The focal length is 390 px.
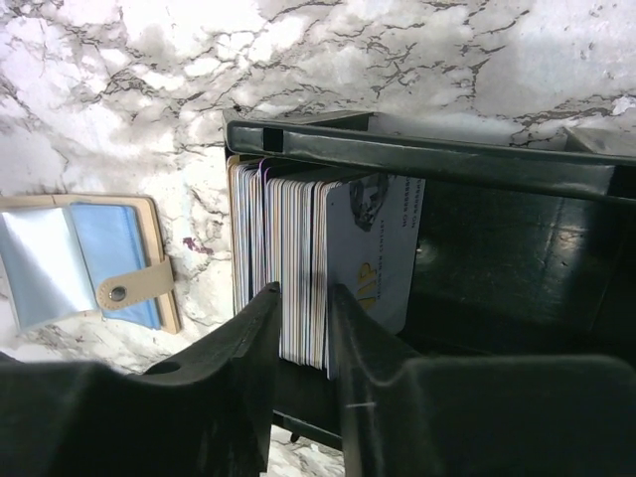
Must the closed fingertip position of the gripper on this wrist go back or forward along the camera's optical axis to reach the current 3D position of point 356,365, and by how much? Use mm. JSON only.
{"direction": "back", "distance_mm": 75}

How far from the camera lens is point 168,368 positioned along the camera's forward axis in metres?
0.072

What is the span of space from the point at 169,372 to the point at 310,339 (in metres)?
0.100

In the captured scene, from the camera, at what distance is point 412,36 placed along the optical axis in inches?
6.35

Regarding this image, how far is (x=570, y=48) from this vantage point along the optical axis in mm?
141

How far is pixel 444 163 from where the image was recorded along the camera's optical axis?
0.319ft

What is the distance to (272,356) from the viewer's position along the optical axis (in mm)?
116

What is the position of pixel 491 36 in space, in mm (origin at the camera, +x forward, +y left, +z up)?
(150, -66, 80)

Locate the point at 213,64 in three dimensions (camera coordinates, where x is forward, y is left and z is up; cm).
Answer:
(20.6, 5.7, 9.4)

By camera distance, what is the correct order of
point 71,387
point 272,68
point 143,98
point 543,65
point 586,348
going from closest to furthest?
point 71,387
point 543,65
point 586,348
point 272,68
point 143,98

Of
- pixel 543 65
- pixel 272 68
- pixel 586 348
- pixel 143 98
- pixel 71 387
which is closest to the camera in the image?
pixel 71 387

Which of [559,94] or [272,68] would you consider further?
[272,68]

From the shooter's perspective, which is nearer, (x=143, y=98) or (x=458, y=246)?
(x=458, y=246)

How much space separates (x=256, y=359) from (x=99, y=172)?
24.4cm

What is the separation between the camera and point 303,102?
192mm

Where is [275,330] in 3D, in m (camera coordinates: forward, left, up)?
(0.122, 0.014, -0.028)

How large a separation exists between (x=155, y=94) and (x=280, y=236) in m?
0.142

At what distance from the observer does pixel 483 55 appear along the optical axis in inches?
6.02

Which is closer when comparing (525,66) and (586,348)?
(525,66)

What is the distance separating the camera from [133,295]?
9.66 inches

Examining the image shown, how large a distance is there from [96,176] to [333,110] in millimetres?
189

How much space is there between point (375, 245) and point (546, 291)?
80mm

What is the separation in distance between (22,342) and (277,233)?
43.0 centimetres

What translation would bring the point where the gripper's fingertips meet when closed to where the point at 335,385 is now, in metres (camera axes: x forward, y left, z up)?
(0.016, -0.012, -0.041)

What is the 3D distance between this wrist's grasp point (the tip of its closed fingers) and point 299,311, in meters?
0.017

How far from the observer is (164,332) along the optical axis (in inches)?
11.98

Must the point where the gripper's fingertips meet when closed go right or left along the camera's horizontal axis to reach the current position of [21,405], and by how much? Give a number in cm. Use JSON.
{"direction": "left", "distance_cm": 1.8}
